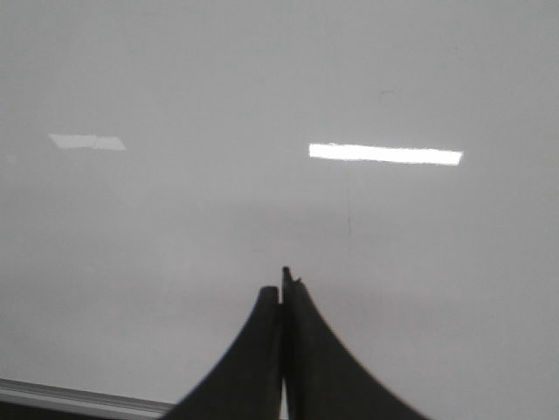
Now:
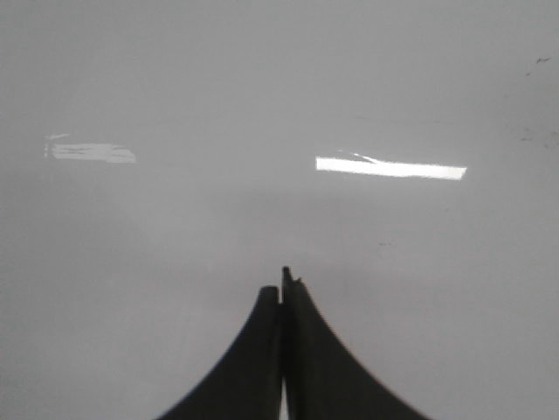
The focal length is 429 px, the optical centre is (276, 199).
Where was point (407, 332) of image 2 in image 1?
[412, 186]
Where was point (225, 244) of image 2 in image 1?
[209, 102]
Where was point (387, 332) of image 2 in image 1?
[389, 187]
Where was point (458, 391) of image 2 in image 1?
[470, 247]
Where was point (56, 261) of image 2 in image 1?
[22, 131]
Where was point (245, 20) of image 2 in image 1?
out of view
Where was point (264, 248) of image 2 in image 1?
[252, 104]
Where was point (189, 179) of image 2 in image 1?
[167, 32]
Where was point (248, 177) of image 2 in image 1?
[234, 25]
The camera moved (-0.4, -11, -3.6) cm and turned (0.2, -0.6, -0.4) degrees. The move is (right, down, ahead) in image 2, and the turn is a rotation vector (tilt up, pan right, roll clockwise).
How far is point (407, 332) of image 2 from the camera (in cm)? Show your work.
Match in image 1: (412, 186)
Lens distortion: small
Without the rotation = (412, 186) rotated by (-0.2, 0.6, 0.4) degrees = (417, 188)
Shift in y = 188 - 332 = -144 px
Pixels from centre = 188 - 199 = -11 px
Depth = (focal length × move down - pixels from centre × move ahead) / shift = (429 × (-11) - (-11) × (-3.6)) / (-144) = (-4719 - 39.6) / (-144) = -4758.6 / (-144) = 33.0 cm
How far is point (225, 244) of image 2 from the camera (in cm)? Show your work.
Match in image 1: (209, 102)
Lens distortion: small
Without the rotation = (209, 102) rotated by (-0.2, 0.6, 0.4) degrees = (214, 103)
Shift in y = 103 - 244 = -141 px
Pixels from centre = 103 - 199 = -96 px
Depth = (focal length × move down - pixels from centre × move ahead) / shift = (429 × (-11) - (-96) × (-3.6)) / (-141) = (-4719 - 345.6) / (-141) = -5064.6 / (-141) = 35.9 cm
